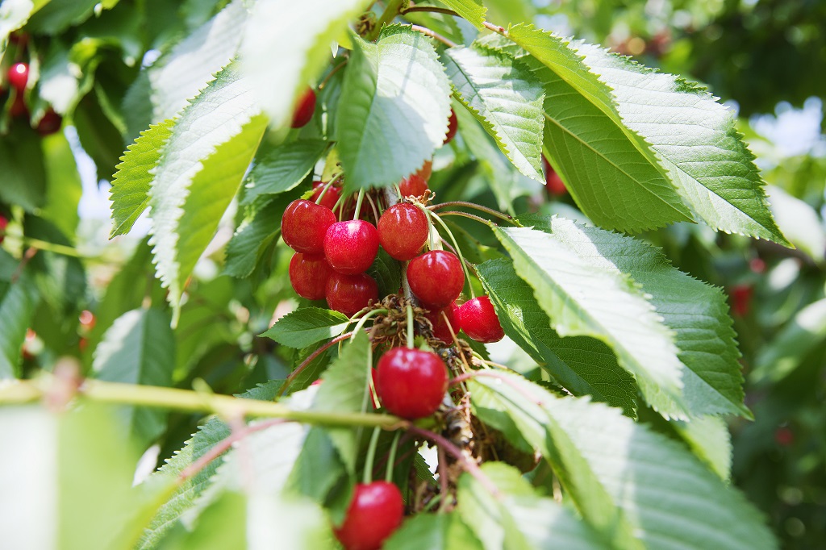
Measured point to point, the green leaf located at (202, 177) and the red cherry located at (411, 382) are 3.7 inches apart.
A gripper closing on the red cherry located at (411, 382) needs an opening of about 0.9 inches.
